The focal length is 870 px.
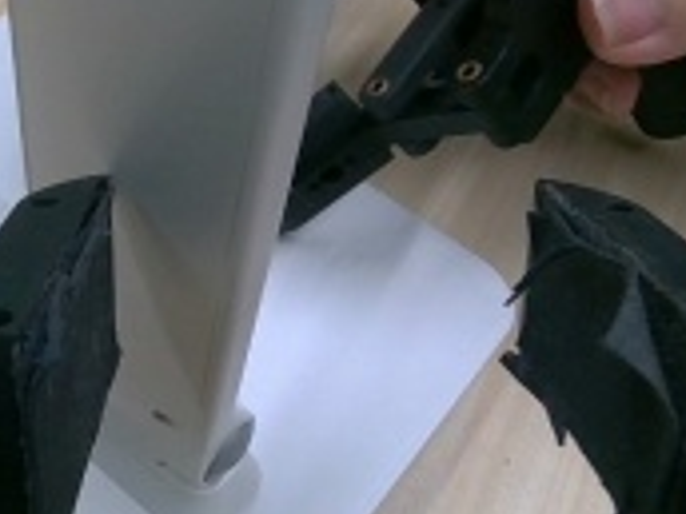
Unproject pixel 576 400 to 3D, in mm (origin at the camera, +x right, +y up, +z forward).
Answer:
(24, -15, 96)

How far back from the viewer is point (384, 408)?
0.654 feet

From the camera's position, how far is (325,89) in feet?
0.65

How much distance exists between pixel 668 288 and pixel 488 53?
0.356ft

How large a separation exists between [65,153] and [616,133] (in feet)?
0.71

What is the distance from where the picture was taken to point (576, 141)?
0.29 meters

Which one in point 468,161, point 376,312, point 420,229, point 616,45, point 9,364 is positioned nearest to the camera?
point 9,364

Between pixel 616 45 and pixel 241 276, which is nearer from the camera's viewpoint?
pixel 241 276

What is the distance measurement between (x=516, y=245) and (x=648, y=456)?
0.17 meters

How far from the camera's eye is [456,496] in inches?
7.92

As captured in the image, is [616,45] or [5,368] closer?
[5,368]

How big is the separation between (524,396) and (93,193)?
5.87 inches

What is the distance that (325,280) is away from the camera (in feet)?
0.72

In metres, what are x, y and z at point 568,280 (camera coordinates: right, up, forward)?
(0.024, -0.002, 0.097)

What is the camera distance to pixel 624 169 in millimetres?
281

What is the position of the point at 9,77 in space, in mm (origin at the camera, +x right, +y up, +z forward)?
(-93, 50, 231)

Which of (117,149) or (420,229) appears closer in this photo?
(117,149)

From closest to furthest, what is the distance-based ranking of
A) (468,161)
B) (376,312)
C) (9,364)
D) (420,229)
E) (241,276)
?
(9,364)
(241,276)
(376,312)
(420,229)
(468,161)

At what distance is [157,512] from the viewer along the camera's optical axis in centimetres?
17.1

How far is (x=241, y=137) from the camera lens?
0.09m

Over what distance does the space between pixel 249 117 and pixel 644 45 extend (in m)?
0.12

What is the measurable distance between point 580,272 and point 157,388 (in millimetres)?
77

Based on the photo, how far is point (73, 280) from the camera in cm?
8.4
